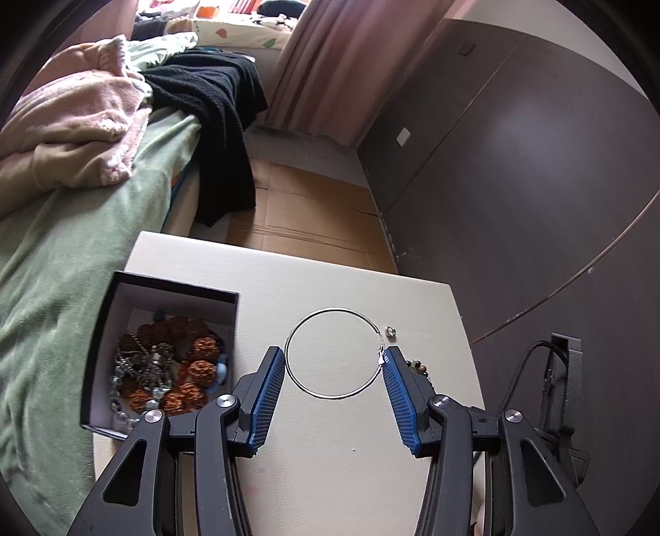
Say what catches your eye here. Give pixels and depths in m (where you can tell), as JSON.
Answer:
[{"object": "dark wall", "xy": [516, 186], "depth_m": 0.554}, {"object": "thin silver hoop", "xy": [332, 310]}, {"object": "black box", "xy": [165, 289], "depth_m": 0.156}, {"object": "white table", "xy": [330, 454], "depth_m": 0.188}]

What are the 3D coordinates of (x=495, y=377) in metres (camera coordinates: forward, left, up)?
(0.565, -0.452, -0.251)

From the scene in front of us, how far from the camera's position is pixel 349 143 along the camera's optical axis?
1.424m

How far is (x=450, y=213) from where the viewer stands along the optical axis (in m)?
0.801

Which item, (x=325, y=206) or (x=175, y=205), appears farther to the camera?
(x=325, y=206)

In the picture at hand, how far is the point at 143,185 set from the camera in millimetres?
255

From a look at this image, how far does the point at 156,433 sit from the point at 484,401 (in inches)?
30.32

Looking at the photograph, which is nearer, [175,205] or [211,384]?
[211,384]

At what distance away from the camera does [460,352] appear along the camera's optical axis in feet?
1.028

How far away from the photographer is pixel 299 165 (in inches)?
47.06

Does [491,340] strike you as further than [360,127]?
No

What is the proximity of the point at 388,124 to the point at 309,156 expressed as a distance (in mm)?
494

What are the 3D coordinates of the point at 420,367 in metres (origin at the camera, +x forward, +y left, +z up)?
(0.272, -0.102, -0.094)

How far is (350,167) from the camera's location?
1.388 m

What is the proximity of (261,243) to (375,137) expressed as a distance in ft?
3.374

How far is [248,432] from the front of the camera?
0.203ft

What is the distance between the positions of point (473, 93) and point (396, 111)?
0.569 m

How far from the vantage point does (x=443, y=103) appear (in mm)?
816
